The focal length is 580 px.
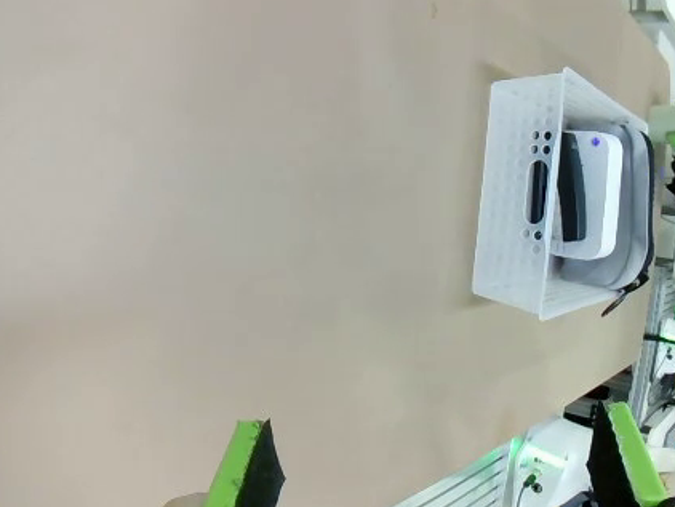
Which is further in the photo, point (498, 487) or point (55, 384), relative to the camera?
point (498, 487)

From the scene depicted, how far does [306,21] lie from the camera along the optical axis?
1.094 ft

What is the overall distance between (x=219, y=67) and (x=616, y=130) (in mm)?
469

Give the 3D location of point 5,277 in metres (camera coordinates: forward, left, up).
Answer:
(0.231, 0.149, -0.009)

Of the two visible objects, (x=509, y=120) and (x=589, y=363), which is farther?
(x=589, y=363)

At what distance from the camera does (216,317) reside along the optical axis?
1.046 ft

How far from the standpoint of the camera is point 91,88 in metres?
0.248

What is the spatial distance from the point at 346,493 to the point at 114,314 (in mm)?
243

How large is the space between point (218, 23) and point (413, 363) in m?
0.302

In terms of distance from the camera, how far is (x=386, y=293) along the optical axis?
0.425 m

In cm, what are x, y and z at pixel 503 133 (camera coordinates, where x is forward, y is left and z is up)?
(48.3, -14.3, 10.6)

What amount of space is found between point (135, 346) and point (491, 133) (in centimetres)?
35.4

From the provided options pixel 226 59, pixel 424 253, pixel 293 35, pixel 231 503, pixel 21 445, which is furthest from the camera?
pixel 424 253

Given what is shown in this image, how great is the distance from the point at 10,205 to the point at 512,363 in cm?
51.9

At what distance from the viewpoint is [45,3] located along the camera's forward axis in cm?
22.3

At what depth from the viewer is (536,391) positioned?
666 mm

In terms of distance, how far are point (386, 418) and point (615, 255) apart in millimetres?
336

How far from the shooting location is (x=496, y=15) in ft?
1.594

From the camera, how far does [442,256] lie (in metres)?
0.473

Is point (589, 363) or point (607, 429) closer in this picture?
point (607, 429)

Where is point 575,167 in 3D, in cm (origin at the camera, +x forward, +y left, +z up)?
(57.0, -24.9, 9.3)

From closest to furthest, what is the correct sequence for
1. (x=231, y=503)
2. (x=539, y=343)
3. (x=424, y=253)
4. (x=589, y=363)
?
(x=231, y=503)
(x=424, y=253)
(x=539, y=343)
(x=589, y=363)

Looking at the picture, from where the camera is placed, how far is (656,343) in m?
1.823
